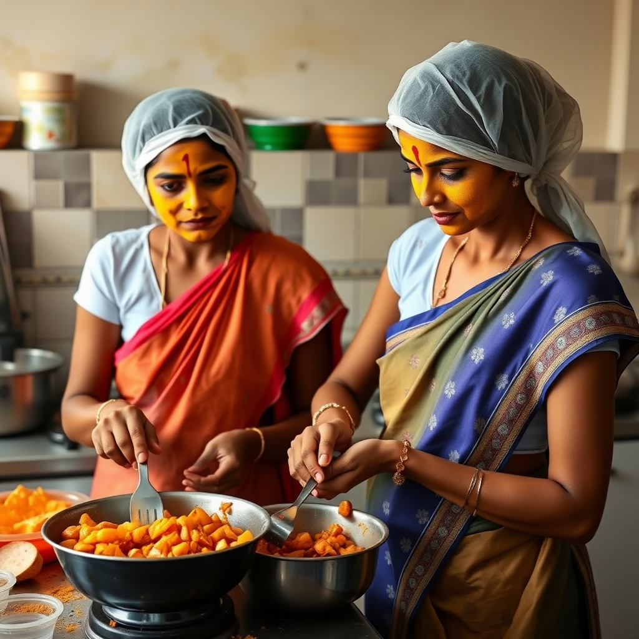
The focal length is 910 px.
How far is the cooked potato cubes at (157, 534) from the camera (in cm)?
121.6
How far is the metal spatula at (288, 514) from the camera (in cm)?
133.1
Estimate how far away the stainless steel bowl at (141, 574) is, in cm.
113.4
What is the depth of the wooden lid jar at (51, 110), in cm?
265.6
